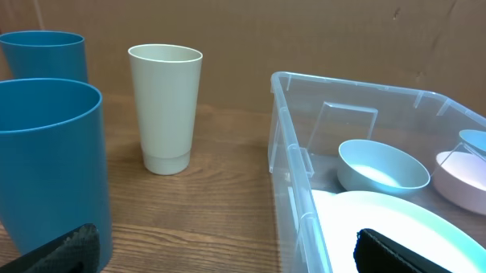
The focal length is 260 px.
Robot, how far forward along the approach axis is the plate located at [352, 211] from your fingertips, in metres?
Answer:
0.179 metres
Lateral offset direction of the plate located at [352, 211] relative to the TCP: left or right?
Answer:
right
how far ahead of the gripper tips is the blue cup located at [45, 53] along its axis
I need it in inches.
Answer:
9.3 inches
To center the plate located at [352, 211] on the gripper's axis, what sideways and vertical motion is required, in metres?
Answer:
0.151 metres right, 0.141 metres down
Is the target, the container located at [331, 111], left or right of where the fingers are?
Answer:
right
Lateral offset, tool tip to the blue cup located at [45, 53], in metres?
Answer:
0.206 metres left
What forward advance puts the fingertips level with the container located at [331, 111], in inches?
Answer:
13.3 inches
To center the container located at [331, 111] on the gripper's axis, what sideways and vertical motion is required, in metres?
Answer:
0.167 metres right, 0.066 metres down
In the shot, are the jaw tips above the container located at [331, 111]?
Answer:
no
